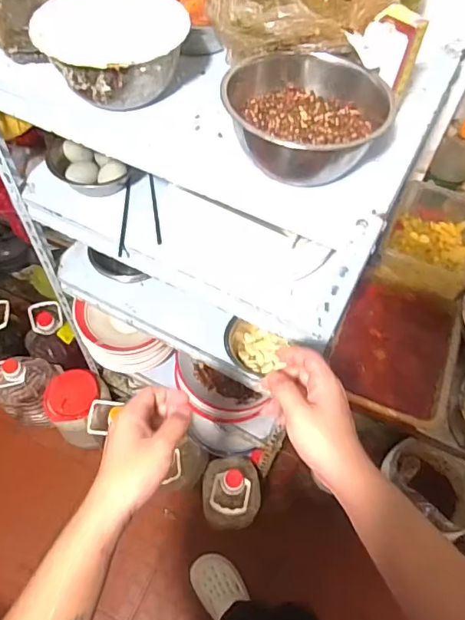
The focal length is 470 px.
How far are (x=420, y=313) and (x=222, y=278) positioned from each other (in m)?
0.348

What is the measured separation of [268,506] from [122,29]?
1.250 m

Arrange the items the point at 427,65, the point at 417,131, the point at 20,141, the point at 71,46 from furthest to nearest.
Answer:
1. the point at 20,141
2. the point at 427,65
3. the point at 417,131
4. the point at 71,46

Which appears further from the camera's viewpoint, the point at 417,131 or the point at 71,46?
the point at 417,131

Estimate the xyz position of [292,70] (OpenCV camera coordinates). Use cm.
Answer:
(6.7, -26.5, 52.0)

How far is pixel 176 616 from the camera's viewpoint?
4.317ft

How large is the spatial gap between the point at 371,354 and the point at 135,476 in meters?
0.464

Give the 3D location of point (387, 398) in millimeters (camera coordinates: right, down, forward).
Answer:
(238, 135, 724)

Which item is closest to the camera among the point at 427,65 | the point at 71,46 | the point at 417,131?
the point at 71,46

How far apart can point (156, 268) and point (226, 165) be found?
0.826 feet

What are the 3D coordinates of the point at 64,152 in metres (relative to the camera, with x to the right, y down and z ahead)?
(-0.288, -0.270, 0.799)

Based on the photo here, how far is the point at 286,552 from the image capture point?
1.330 m

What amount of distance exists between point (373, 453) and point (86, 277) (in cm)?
90.0

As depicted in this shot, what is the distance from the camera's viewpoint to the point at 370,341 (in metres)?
0.775

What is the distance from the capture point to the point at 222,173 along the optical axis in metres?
0.556

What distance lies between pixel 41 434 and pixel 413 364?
4.275ft

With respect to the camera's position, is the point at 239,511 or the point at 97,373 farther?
the point at 97,373

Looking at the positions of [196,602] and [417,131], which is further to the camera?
[196,602]

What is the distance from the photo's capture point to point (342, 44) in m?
0.502

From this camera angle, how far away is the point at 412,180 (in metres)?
0.901

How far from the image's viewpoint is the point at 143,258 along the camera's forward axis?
2.469 feet

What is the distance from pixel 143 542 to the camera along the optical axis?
4.477ft

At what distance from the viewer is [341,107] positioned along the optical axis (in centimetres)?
52.6
